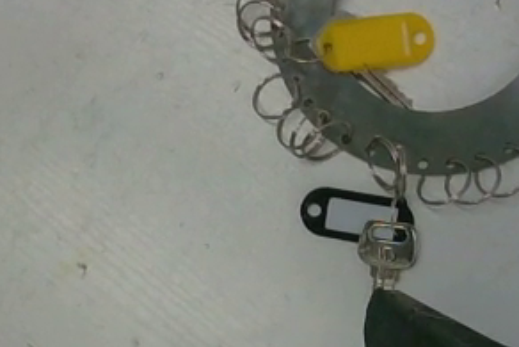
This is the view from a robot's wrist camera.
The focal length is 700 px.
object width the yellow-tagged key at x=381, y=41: 2.2 cm
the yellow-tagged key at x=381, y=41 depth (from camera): 29.7 cm
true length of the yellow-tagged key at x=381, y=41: 4.9 cm
